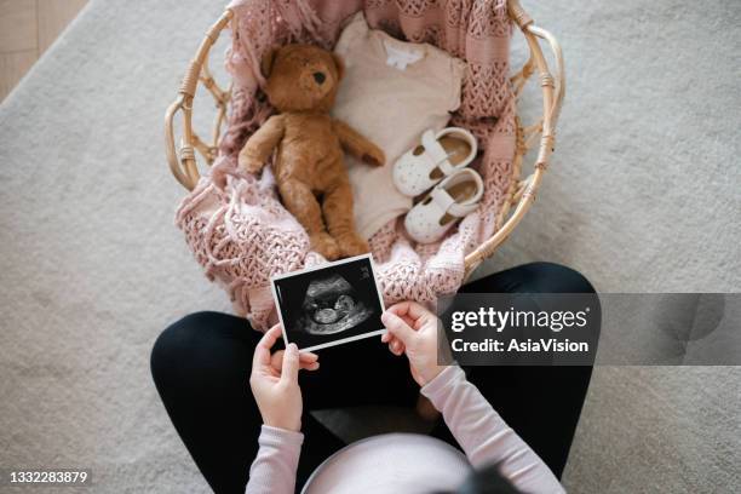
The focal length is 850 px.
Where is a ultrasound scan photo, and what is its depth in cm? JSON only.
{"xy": [329, 303], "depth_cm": 110.0}
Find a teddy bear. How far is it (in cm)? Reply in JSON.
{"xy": [309, 145], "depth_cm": 124.6}
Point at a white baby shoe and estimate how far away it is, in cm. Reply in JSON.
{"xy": [434, 160], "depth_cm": 130.1}
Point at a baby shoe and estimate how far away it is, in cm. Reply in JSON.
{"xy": [444, 206], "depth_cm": 127.1}
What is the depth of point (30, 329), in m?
1.392
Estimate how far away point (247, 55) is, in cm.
123.8
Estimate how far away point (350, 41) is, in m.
1.336
